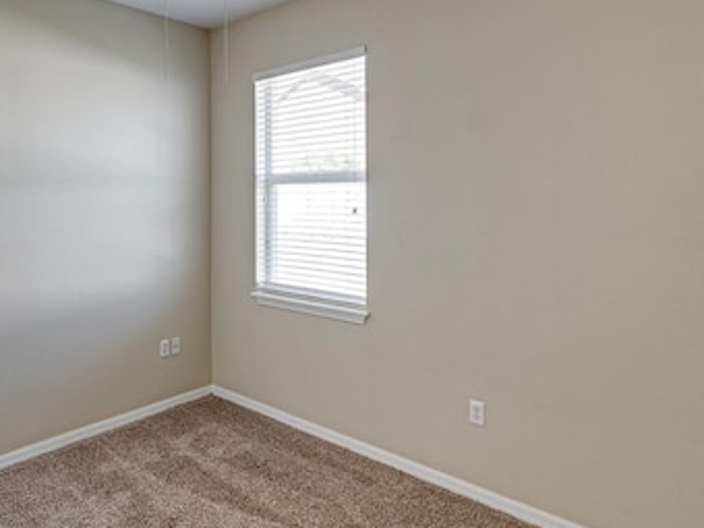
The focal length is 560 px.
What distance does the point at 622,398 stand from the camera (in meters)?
2.58

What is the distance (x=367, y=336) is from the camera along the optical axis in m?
3.28

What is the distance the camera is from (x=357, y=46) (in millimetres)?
3103

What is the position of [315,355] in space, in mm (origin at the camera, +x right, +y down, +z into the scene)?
(-259, 540, 3508)

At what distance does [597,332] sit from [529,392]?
0.42m

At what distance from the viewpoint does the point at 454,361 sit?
300 centimetres

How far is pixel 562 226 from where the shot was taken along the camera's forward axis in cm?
263

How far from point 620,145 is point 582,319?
73 cm

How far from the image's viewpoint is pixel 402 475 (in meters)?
3.17

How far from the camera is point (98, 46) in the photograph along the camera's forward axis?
3067 millimetres

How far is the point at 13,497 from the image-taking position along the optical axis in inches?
101

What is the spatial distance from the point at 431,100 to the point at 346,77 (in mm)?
587

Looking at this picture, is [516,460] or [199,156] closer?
[516,460]

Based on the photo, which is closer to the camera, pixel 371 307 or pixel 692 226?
pixel 692 226

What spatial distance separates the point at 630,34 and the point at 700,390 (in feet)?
4.52

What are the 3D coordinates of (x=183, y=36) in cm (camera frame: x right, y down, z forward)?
(-119, -160, 360)

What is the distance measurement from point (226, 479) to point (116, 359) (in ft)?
3.53

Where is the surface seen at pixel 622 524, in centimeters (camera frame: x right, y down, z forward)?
(103, 102, 263)

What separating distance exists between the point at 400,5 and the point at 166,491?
2769 millimetres

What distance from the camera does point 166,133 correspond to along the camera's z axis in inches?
141

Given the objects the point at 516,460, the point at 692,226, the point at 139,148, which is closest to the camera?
the point at 692,226

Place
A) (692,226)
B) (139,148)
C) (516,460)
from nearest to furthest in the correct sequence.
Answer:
(692,226), (516,460), (139,148)
